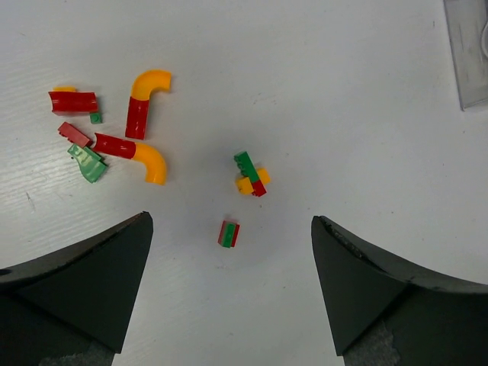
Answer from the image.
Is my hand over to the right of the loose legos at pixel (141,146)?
yes
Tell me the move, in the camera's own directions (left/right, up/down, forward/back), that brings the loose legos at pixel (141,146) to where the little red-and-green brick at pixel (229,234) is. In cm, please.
right by 7.6, then down by 8.3, then forward by 3.6
